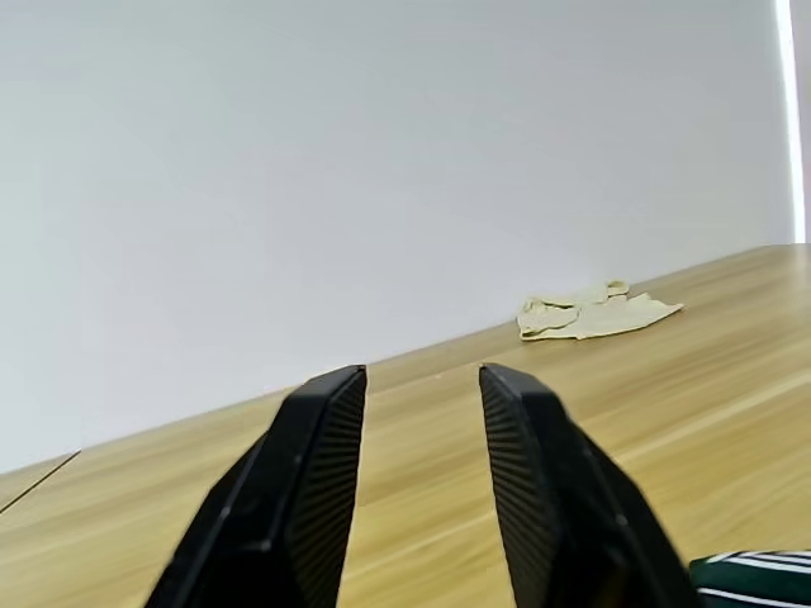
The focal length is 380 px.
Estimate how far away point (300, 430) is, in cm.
6.5
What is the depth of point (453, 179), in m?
0.594
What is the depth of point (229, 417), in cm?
55.5
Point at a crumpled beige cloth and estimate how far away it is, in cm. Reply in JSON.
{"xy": [594, 313], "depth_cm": 60.8}
